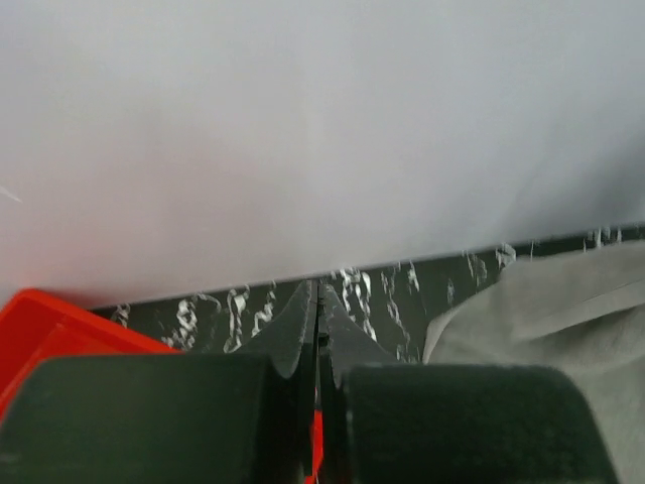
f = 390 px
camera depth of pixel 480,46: 11.6in
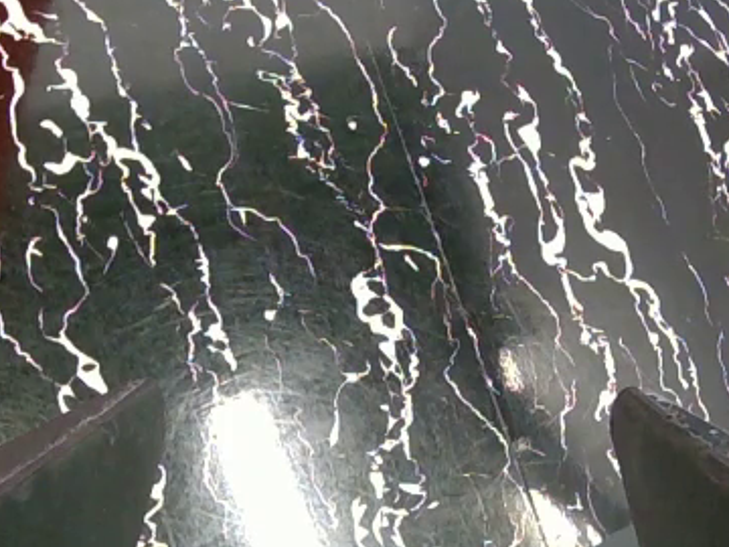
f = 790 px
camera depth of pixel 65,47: 17.0in
